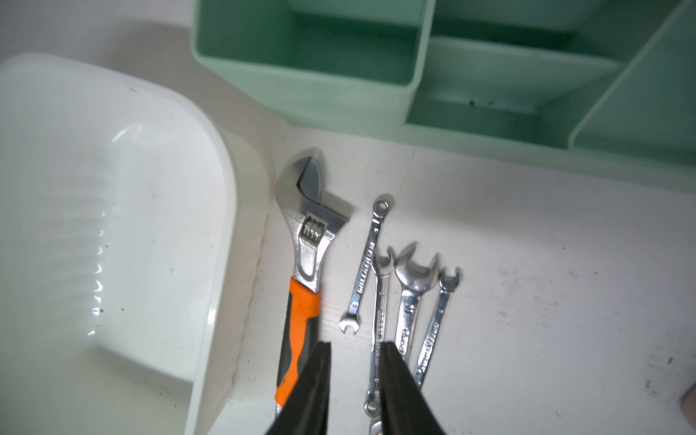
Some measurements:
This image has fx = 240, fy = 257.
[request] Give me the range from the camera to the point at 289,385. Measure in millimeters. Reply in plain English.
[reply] Roughly 182 millimeters from the viewpoint.
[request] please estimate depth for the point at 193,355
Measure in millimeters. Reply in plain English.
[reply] Estimated at 203 millimeters.
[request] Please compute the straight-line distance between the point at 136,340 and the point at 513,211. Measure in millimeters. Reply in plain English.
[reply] Close to 313 millimeters.
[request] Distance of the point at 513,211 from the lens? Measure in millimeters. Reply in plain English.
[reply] Around 162 millimeters.
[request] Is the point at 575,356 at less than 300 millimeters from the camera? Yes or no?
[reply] Yes
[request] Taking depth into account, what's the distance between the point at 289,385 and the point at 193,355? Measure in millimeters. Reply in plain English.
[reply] I get 88 millimeters.
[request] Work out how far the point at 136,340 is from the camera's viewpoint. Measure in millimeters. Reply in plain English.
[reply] 209 millimeters, roughly.
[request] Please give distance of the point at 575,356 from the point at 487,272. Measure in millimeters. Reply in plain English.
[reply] I get 80 millimeters.
